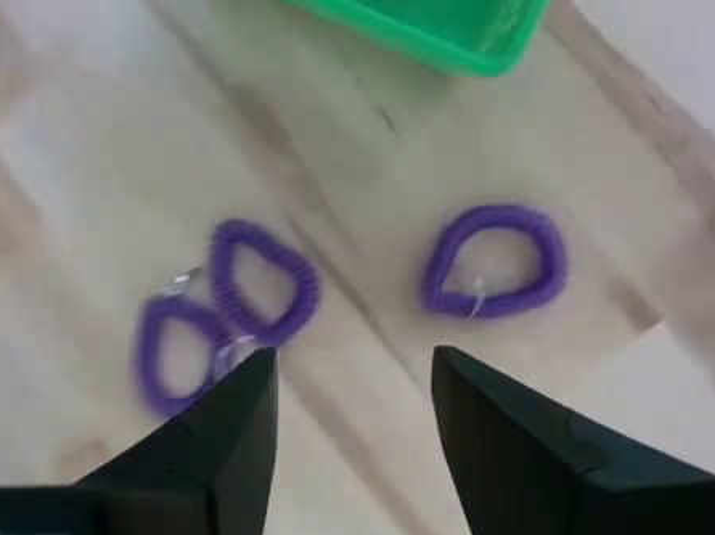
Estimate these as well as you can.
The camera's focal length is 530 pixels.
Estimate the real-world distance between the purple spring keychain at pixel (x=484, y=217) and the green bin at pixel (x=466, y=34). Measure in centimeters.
Estimated: 6.8cm.

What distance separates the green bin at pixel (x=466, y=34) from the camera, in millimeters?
That's 192mm.

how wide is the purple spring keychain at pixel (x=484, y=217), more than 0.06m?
no

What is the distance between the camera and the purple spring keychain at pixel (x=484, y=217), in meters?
I'd estimate 0.197m.

